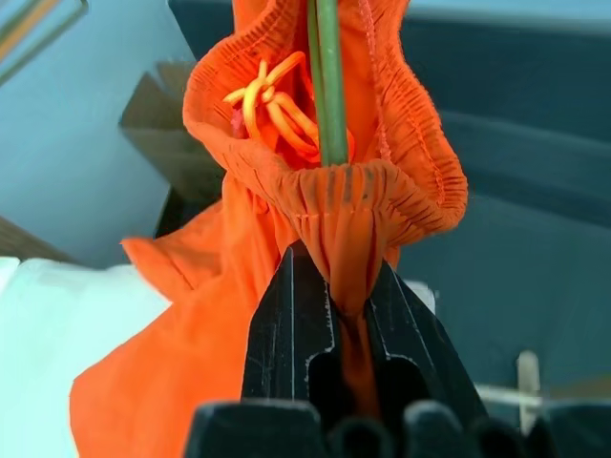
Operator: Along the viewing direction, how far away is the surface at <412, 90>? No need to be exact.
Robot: 4in or so.
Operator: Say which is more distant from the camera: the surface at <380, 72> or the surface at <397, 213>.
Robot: Probably the surface at <380, 72>.
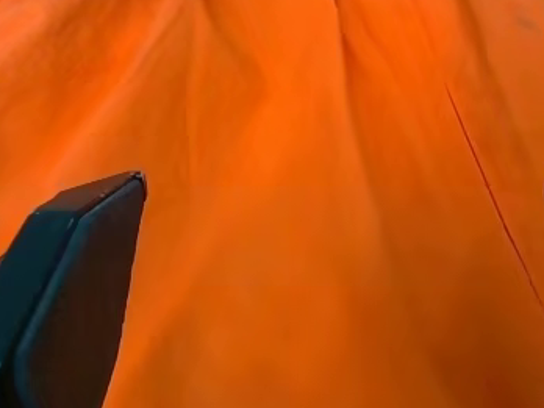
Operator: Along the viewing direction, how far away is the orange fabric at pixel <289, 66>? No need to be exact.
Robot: 8in or so.
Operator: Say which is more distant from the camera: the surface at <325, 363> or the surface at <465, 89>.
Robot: Probably the surface at <465, 89>.
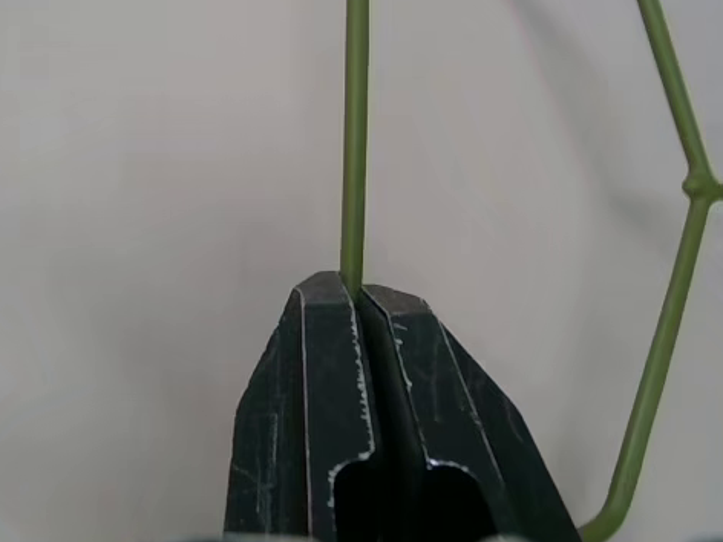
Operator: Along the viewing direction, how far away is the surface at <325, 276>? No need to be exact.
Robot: 3in or so.
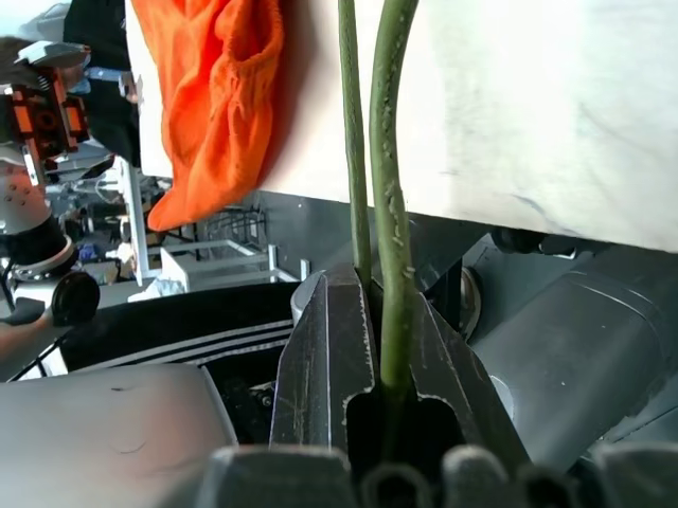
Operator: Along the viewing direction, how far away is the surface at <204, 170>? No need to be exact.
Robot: 12in or so.
